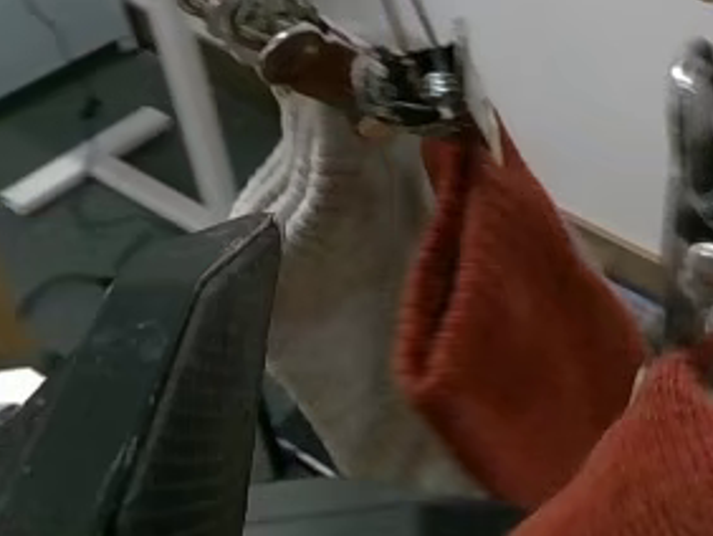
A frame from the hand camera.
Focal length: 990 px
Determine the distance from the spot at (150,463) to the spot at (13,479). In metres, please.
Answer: 0.008 metres
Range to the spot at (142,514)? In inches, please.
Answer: 2.7 inches
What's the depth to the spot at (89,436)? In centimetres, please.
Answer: 7.0 centimetres
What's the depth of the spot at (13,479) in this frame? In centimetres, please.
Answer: 6.8 centimetres
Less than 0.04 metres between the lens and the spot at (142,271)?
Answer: No
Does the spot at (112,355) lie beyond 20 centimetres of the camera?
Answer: No
